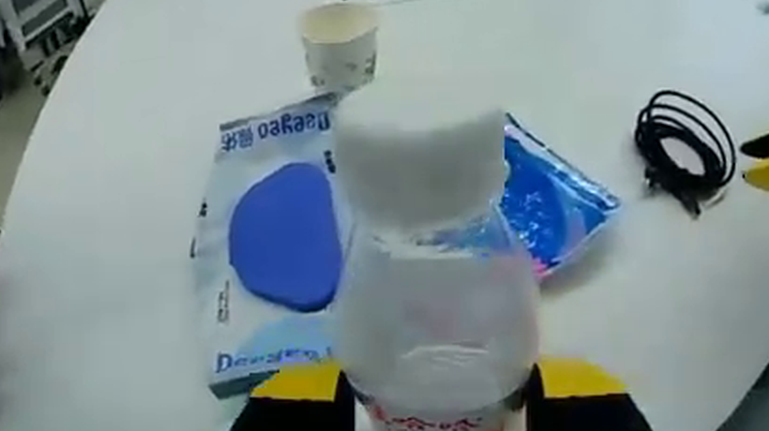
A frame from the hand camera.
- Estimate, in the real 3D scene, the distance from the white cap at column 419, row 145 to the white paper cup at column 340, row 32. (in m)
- 0.258 metres
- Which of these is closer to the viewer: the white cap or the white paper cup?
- the white cap
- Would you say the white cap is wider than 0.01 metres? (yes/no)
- yes
